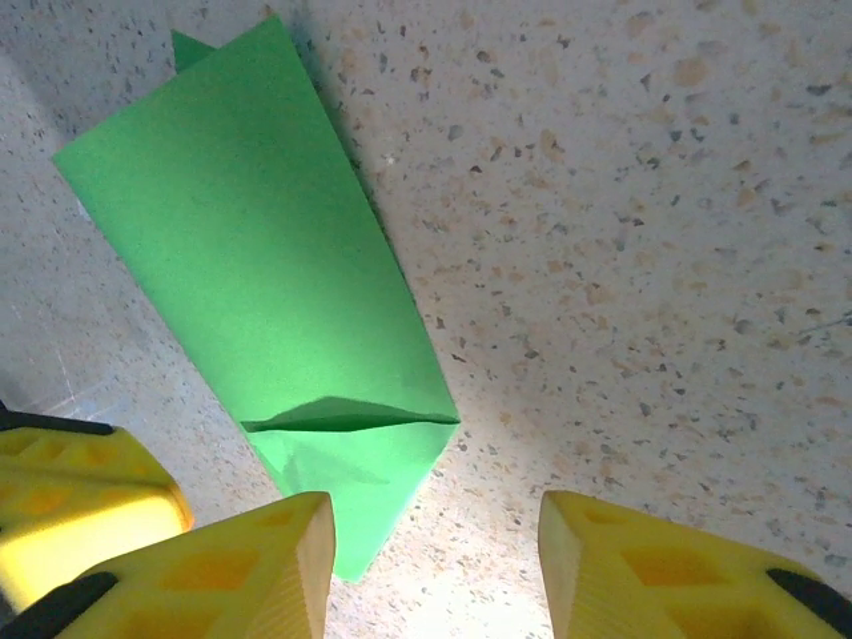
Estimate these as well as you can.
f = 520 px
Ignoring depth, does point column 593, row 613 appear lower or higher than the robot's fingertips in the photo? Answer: In the photo, point column 593, row 613 appears lower than the robot's fingertips.
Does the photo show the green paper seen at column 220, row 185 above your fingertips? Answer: Yes.
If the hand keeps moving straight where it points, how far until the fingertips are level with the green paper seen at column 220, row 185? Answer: Something like 6.9cm.
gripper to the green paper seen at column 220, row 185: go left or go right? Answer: Looks like left.
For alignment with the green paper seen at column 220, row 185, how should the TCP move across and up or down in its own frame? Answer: Go 5.6cm left and 4.5cm up.
